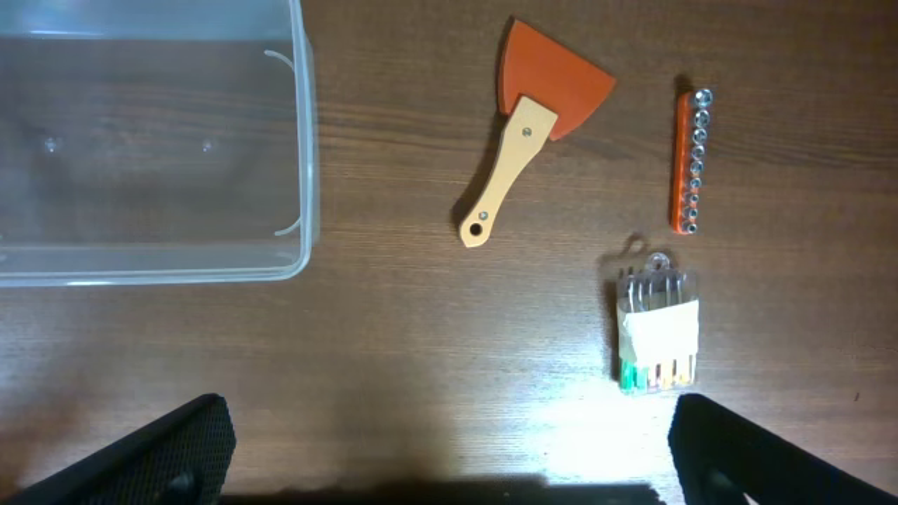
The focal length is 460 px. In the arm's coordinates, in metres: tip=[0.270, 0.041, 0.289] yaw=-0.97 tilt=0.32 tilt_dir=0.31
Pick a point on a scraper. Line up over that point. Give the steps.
Scraper: pixel (553, 84)
Where the gripper would land: (413, 248)
Offset right in the picture ≈ 0.115 m
Offset up in the picture ≈ 0.137 m
Picture right, in the arm's axes = (cos(yaw), sin(yaw)) = (cos(-0.97), sin(-0.97)) = (0.565, -0.825)
Picture up, in the arm's axes = (-sin(yaw), cos(yaw)) = (0.825, 0.565)
Move = offset right · picture right + offset up · picture up = 0.115 · (0.565, -0.825) + 0.137 · (0.825, 0.565) = (0.178, -0.017) m
Target = tip + move = (0.270, 0.041) + (0.178, -0.017) = (0.448, 0.024) m
Distance to move = √(0.178² + (-0.017)²) = 0.179 m
Lined up to begin with (within 0.02 m)? 0.179 ≥ 0.02, so no
